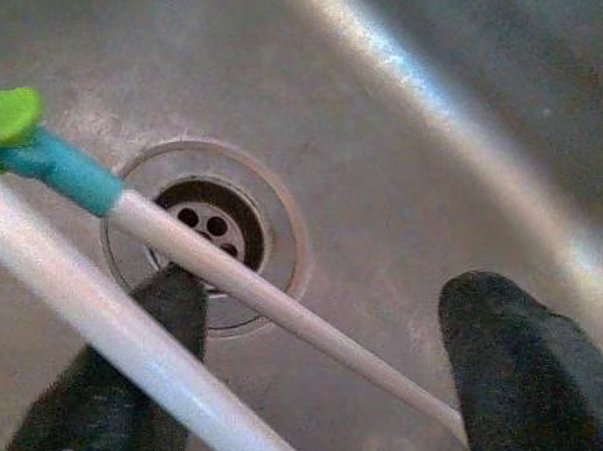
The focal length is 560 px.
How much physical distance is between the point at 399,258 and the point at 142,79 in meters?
0.143

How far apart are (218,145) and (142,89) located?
4.0 centimetres

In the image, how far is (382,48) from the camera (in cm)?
29.0

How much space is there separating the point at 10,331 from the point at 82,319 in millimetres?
145

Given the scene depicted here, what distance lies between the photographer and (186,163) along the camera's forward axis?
0.239m

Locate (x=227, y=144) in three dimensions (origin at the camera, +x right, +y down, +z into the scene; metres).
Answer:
(-0.034, -0.037, 0.251)

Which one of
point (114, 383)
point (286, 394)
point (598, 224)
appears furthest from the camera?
point (598, 224)

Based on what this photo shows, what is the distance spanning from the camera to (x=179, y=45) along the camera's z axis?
0.258m

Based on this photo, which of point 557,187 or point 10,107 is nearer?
point 10,107

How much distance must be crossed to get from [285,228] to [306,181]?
28 millimetres

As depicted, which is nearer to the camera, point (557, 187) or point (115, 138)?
point (115, 138)

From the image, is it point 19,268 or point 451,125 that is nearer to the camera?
point 19,268

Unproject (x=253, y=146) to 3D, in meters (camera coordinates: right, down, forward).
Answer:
(-0.023, -0.036, 0.255)

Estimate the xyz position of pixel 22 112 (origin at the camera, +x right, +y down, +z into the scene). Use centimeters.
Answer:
(-4.0, -1.6, 7.8)

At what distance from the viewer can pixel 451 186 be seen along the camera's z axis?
29.2 cm

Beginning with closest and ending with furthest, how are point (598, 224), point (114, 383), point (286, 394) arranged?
point (114, 383) → point (286, 394) → point (598, 224)

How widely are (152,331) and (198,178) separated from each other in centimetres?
17.9

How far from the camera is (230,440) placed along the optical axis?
0.064m

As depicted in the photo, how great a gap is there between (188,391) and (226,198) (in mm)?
182

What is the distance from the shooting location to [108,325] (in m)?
0.063

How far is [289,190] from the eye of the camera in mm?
255

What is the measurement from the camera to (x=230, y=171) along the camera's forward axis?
0.809 feet

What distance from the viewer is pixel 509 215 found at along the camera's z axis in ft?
0.958
